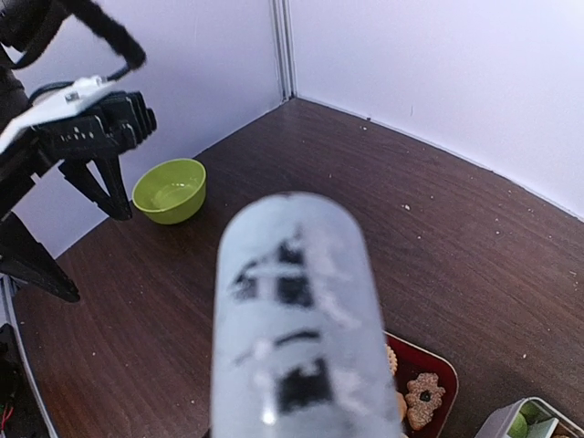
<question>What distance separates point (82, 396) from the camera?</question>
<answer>25.1 centimeters</answer>
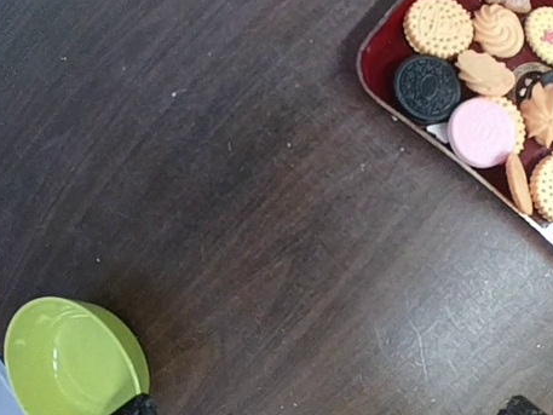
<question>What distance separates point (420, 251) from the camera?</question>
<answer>25.2 centimeters</answer>
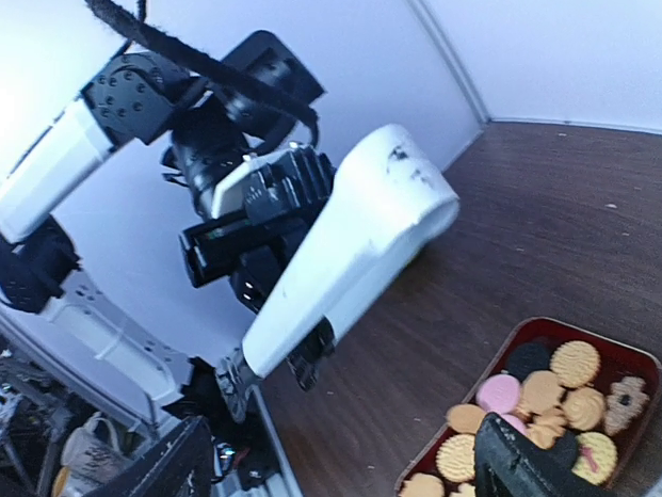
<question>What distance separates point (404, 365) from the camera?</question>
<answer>42.4 centimeters</answer>
